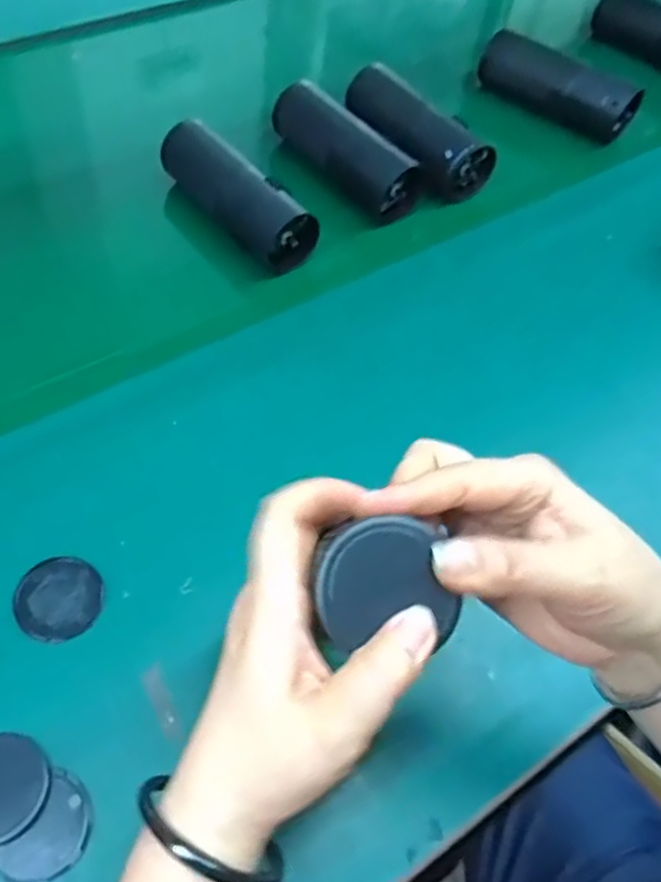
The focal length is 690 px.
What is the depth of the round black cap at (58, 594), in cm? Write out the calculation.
Opposite edges: (12, 600), (103, 600)
Physical span ≈ 5.3 cm
Span in the image = 103 - 12 = 91 px
Depth = focal length · physical span / span in the image = 690 · 5.3 / 91 = 40.2 cm
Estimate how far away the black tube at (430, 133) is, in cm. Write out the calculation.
Opposite edges: (349, 85), (482, 186)
Physical span ≈ 15.8 cm
Span in the image = √((482 - 349)² + (186 - 85)²) = 167 px
Depth = focal length · physical span / span in the image = 690 · 15.8 / 167 = 65.3 cm
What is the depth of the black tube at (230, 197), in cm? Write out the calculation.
Opposite edges: (166, 134), (307, 258)
Physical span ≈ 15.9 cm
Span in the image = √((307 - 166)² + (258 - 134)²) = 188 px
Depth = focal length · physical span / span in the image = 690 · 15.9 / 188 = 58.4 cm
